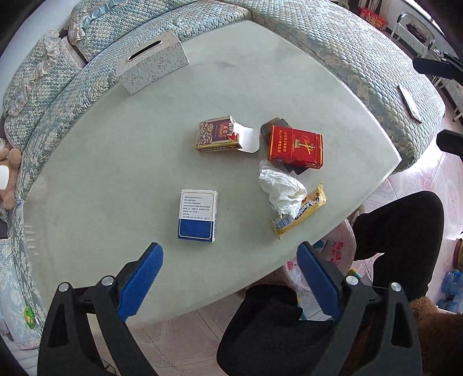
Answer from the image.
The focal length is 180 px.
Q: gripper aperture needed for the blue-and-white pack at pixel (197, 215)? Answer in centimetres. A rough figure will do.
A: Looks like 6 centimetres.
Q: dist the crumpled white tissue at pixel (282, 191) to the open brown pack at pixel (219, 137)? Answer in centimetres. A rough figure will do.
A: Close to 14 centimetres.
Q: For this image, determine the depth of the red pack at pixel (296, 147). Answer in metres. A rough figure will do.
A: 0.25 metres or so.
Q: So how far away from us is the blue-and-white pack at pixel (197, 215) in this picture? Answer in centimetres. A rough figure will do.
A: 29 centimetres from the camera.
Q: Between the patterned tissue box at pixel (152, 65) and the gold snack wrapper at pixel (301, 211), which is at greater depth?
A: The patterned tissue box is the farther one.
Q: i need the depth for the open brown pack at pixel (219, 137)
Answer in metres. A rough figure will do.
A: 0.29 metres or so.
